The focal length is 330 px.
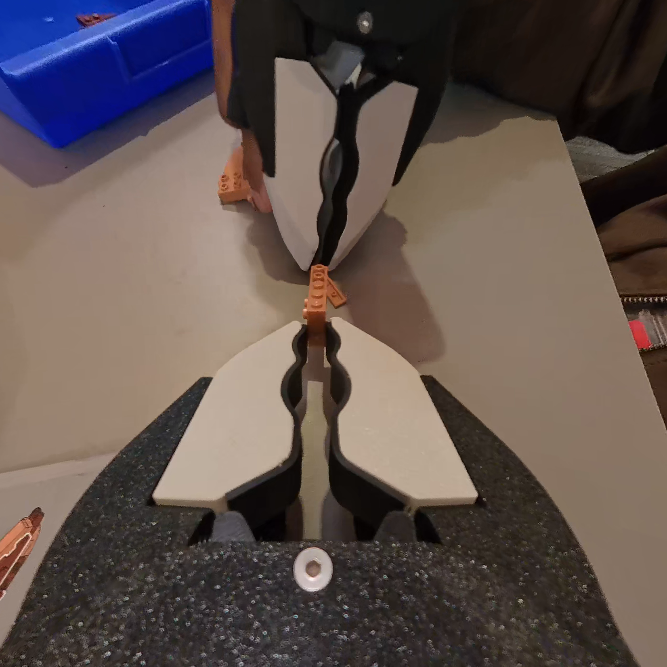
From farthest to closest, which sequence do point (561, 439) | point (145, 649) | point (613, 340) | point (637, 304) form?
point (637, 304) → point (613, 340) → point (561, 439) → point (145, 649)

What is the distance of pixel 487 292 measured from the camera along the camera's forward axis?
208mm

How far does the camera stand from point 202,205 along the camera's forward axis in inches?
8.17

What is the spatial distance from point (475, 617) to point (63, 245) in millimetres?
238

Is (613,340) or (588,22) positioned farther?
(588,22)

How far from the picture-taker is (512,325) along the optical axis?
0.199 meters

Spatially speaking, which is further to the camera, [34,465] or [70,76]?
[70,76]

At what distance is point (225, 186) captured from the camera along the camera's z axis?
204mm

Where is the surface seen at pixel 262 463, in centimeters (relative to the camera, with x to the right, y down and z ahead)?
(-1.6, 2.8, 6.8)

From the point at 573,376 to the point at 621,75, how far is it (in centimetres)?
26.6

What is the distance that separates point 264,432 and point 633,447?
7.87 inches

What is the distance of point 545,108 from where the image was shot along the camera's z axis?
0.307m

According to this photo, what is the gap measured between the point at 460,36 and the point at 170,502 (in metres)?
0.349

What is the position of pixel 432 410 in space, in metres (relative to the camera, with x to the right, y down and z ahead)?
(0.025, 0.020, 0.084)

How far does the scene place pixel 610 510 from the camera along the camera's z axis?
0.158 metres

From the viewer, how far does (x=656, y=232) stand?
10.24 inches

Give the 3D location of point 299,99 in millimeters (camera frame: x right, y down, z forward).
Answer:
(-14, -93, 133)

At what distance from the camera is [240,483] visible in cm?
6.4

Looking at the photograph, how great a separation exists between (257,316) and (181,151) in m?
0.142

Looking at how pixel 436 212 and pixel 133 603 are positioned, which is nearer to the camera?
pixel 133 603

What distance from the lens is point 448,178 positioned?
0.252m

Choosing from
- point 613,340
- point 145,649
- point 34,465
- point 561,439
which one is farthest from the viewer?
point 613,340
